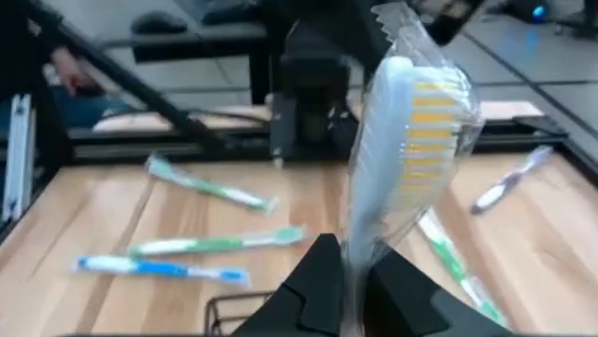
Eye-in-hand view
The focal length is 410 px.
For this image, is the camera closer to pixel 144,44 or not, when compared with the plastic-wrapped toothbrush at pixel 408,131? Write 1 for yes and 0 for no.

0

